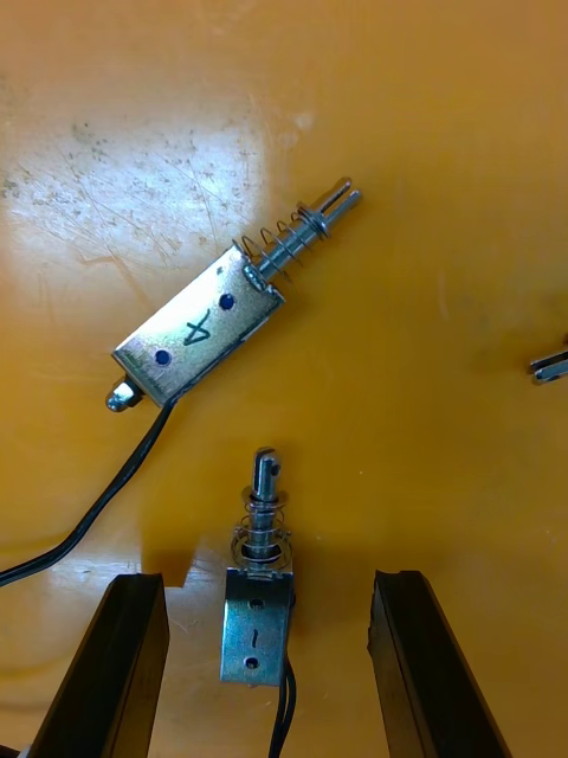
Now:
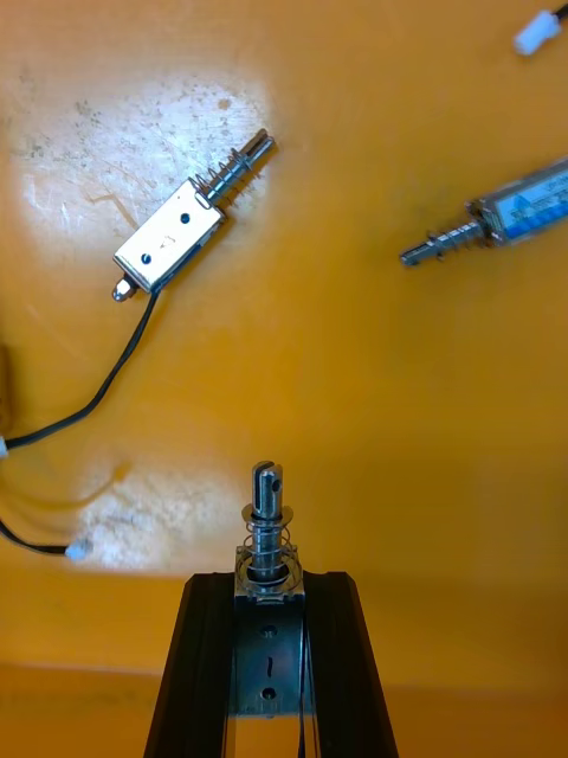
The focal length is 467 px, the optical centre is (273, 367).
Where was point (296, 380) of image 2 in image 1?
[361, 525]
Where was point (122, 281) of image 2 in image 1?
[122, 384]
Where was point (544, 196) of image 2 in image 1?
out of view
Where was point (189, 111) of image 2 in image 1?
[236, 147]
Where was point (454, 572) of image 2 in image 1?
out of view
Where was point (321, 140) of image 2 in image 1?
[423, 197]
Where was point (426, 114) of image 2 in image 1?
out of view
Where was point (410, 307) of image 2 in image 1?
[530, 432]
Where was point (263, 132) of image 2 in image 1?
[346, 181]
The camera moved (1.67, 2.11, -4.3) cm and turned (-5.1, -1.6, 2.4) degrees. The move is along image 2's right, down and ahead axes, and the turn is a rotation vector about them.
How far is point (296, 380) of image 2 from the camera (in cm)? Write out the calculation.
Match in image 1: (361, 525)
Lens distortion: small
Corrected for the turn = (361, 525) rotated by (5.1, 1.6, -2.4) degrees = (378, 477)
Shift in y = 477 - 380 = 97 px
Pixels from centre = 477 - 367 = 110 px
Depth = (focal length * move down - pixels from centre * move ahead) / shift = (467 * 2.11 - 110 * (-4.3)) / 97 = (985.37 - (-473)) / 97 = 1458.37 / 97 = 15.0 cm
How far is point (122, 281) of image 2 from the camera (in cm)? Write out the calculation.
Match in image 1: (122, 384)
Lens distortion: small
Corrected for the turn = (122, 384) rotated by (5.1, 1.6, -2.4) degrees = (136, 348)
Shift in y = 348 - 281 = 67 px
Pixels from centre = 348 - 367 = -19 px
Depth = (focal length * move down - pixels from centre * move ahead) / shift = (467 * 2.11 - (-19) * (-4.3)) / 67 = (985.37 - 81.7) / 67 = 903.67 / 67 = 13.5 cm
